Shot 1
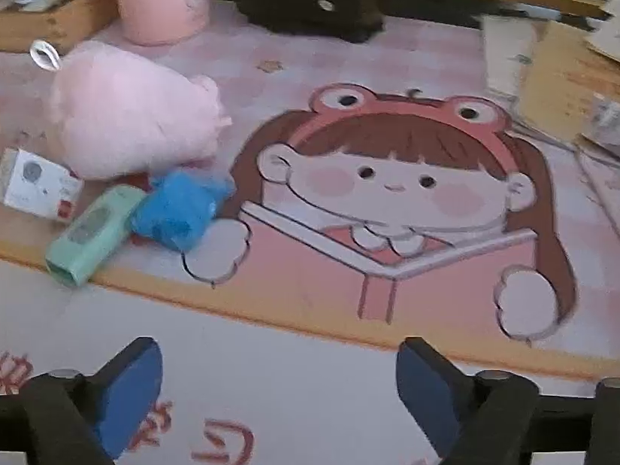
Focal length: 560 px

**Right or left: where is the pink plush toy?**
Left

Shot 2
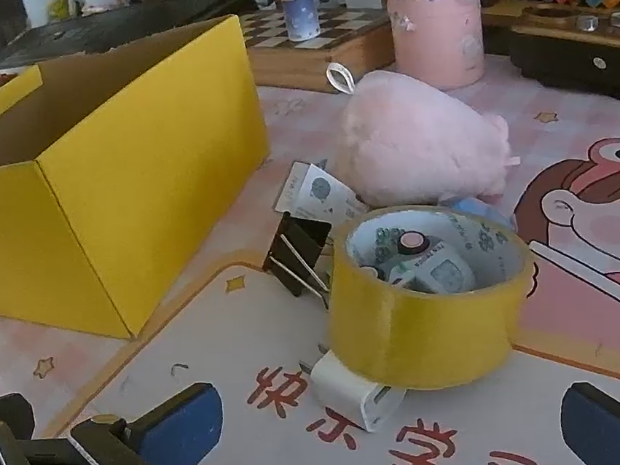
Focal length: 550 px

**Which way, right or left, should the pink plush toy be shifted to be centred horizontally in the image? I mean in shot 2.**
Left

